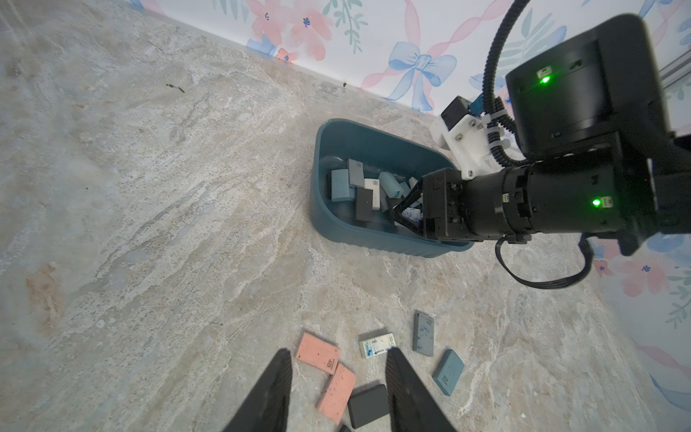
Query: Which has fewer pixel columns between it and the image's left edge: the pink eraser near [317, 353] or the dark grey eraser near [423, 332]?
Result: The pink eraser.
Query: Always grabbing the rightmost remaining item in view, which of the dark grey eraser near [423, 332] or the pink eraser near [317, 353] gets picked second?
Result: The pink eraser.
